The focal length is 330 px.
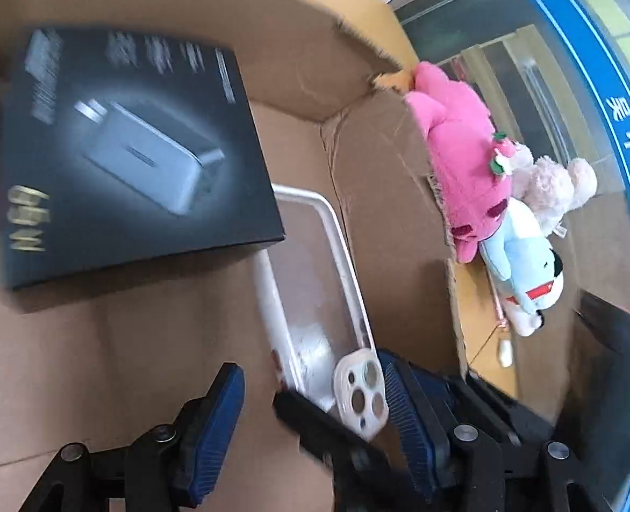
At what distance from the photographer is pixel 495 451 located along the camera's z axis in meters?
0.063

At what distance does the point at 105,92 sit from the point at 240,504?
17.5cm

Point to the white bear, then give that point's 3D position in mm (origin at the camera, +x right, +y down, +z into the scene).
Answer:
(536, 294), at (305, 46, 382)

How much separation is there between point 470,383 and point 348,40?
219 millimetres

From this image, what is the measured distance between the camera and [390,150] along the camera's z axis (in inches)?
8.06

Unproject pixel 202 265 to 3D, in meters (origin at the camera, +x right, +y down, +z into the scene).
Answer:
(-0.050, 0.004, 0.142)

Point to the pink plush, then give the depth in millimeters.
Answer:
(462, 161), 297 millimeters

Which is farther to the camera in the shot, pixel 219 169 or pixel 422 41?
pixel 422 41

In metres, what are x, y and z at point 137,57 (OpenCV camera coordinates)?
(-0.061, -0.071, 0.089)

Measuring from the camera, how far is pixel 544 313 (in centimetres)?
58.2

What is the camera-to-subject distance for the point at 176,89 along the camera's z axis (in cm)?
9.8

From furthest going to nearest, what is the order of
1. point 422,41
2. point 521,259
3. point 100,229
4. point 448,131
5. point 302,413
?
point 422,41 → point 521,259 → point 448,131 → point 302,413 → point 100,229

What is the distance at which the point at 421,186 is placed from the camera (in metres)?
0.193

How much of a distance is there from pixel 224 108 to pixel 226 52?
0.114 ft

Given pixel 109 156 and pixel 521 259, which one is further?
pixel 521 259

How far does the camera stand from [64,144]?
6.8 centimetres

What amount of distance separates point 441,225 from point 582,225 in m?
0.572

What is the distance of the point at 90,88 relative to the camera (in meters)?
0.075

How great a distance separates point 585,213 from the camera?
50.3 centimetres
